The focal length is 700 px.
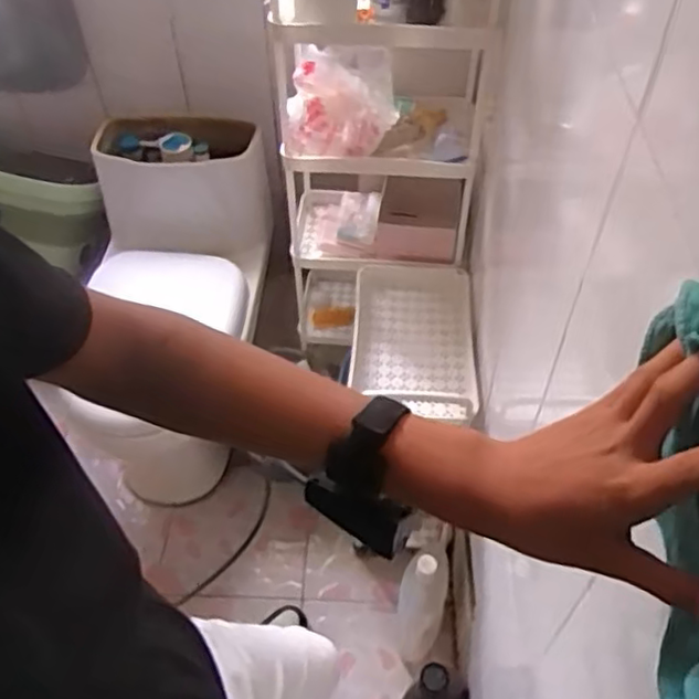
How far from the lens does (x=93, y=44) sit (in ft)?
4.919

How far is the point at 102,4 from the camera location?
4.701 feet

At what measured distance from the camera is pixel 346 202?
1.400 meters

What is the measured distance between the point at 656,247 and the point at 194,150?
0.912 meters

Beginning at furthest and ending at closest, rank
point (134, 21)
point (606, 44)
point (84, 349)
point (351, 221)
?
point (134, 21), point (351, 221), point (606, 44), point (84, 349)

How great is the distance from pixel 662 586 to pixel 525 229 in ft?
2.894

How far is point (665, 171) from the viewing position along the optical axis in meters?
1.117

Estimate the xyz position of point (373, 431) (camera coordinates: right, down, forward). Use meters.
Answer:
(0.014, 0.045, 0.400)

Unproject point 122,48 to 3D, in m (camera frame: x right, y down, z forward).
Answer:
(-0.503, -0.667, 1.504)

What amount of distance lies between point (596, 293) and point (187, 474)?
947 millimetres

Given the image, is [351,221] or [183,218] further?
[183,218]

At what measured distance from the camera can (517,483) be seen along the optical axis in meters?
0.387

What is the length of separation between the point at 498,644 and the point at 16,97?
58.86 inches

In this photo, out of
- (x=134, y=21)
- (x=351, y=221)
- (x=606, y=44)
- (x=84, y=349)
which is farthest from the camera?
(x=134, y=21)

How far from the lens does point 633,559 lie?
36.5 cm

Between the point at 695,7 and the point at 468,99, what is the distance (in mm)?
377

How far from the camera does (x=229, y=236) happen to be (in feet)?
4.940

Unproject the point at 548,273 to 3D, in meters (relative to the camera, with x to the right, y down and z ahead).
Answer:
(0.340, -0.131, 1.184)

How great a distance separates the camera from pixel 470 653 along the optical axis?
1.160 meters

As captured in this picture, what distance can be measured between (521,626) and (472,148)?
766mm

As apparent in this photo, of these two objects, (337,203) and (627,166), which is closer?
(627,166)

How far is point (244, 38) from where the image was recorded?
145.5cm

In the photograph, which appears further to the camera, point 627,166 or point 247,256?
point 247,256
